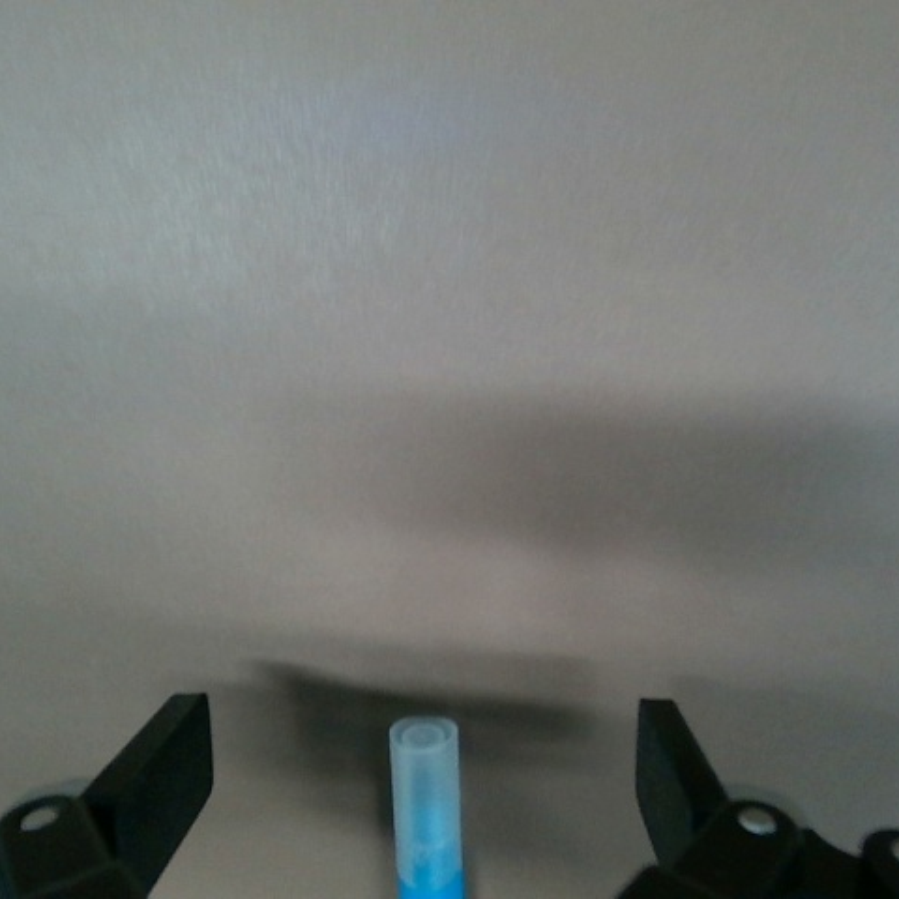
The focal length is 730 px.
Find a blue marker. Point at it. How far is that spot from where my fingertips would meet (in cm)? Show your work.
Where the fingertips would meet: at (432, 716), depth ~ 16.4 cm
Blue marker: at (424, 744), depth ~ 16.1 cm
Forward = object depth - fingertip depth = 16.1 - 16.4 = -0.3 cm
Right of the fingertips ~ -0.2 cm
Down from the fingertips ~ 0.5 cm
Straight-line distance = sqrt(forward**2 + right**2 + down**2) = sqrt((-0.3)**2 + (-0.2)**2 + 0.5**2) = 0.6 cm
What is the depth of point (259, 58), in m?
0.149
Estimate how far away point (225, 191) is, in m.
0.153
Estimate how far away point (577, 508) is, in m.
0.158
